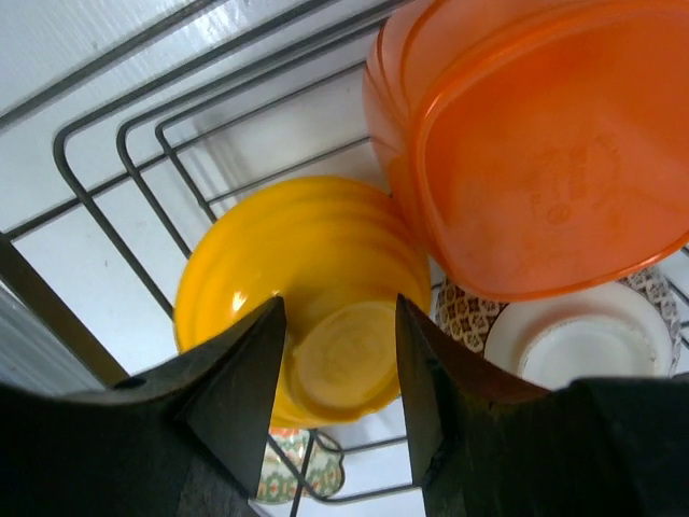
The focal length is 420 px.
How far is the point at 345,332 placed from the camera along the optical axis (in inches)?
5.95

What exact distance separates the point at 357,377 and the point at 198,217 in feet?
0.454

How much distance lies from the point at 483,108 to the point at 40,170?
0.239 metres

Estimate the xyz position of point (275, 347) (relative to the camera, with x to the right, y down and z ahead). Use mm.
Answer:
(-24, 29, 133)

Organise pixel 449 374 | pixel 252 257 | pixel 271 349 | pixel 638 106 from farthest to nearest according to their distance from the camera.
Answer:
pixel 252 257
pixel 271 349
pixel 638 106
pixel 449 374

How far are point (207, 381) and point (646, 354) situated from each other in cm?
16.5

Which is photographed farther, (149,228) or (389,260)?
(149,228)

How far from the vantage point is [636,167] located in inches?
4.45

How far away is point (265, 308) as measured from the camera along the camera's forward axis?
130mm

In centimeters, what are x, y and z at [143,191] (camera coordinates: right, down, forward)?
(-11.4, -3.5, 23.0)

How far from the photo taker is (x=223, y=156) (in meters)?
0.221

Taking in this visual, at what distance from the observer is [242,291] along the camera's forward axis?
0.152m

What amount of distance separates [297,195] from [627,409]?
13.6 centimetres

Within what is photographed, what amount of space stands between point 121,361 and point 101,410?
0.995ft

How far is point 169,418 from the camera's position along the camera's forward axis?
0.061 meters

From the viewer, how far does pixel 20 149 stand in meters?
0.224

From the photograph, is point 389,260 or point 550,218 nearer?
point 550,218

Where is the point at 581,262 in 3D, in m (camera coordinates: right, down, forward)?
(0.071, 0.002, 0.130)

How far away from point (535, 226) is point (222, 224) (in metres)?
0.108

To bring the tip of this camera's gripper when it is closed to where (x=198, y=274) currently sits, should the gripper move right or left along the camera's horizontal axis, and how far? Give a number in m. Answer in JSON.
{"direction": "left", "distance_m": 0.052}

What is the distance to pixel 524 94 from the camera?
0.105m

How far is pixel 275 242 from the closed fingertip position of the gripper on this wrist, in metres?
0.032

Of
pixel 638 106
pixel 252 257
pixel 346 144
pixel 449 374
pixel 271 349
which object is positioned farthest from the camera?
pixel 346 144

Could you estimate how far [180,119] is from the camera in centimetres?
21.1

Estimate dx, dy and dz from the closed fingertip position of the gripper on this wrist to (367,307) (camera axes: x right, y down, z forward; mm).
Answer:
(11, 0, 2)

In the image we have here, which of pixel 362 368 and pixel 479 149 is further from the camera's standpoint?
pixel 362 368

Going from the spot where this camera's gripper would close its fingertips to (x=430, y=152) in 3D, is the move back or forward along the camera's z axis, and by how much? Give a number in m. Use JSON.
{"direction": "back", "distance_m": 0.035}
